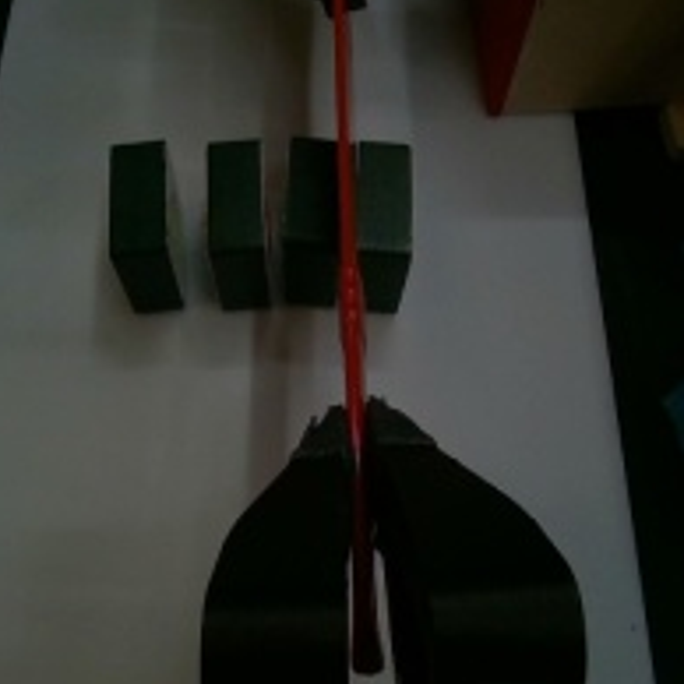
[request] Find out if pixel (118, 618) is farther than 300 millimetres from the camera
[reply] nope
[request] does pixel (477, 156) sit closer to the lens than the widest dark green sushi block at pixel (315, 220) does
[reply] nope
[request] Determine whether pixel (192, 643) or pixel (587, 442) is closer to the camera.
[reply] pixel (192, 643)
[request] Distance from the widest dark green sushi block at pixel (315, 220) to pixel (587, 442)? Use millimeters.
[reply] 110
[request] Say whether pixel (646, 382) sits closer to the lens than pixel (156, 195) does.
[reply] nope
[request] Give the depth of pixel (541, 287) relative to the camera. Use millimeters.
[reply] 207
